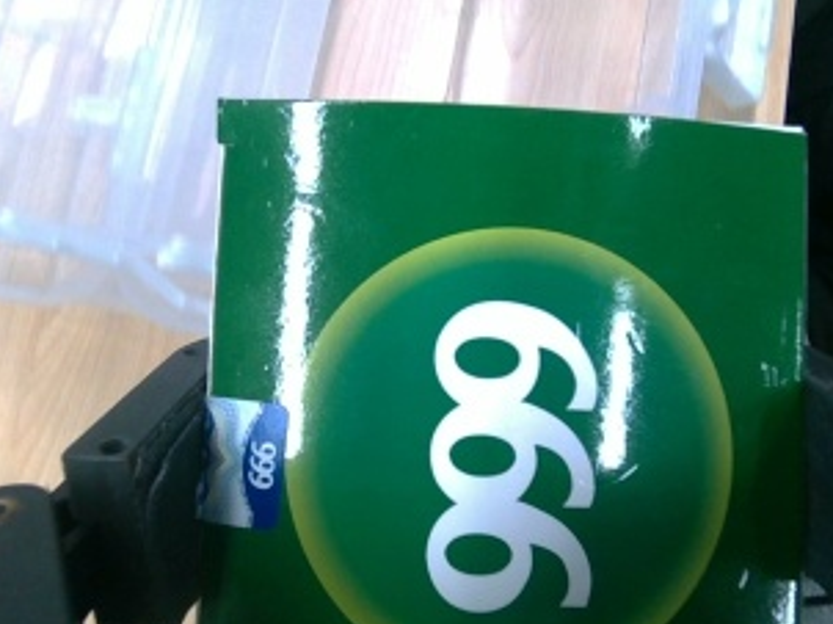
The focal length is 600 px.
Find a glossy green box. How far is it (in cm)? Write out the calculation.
Location: (508, 291)
Edges: (210, 379), (801, 385)
Size in pixels = √((801 - 210)² + (385 - 379)²) = 591 px
Physical size ≈ 7.5 cm
Distance = focal length × physical size / size in pixels = 600 × 7.5 / 591 = 7.6 cm
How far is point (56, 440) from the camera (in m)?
0.306
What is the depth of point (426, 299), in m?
0.075
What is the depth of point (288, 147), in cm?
7.5
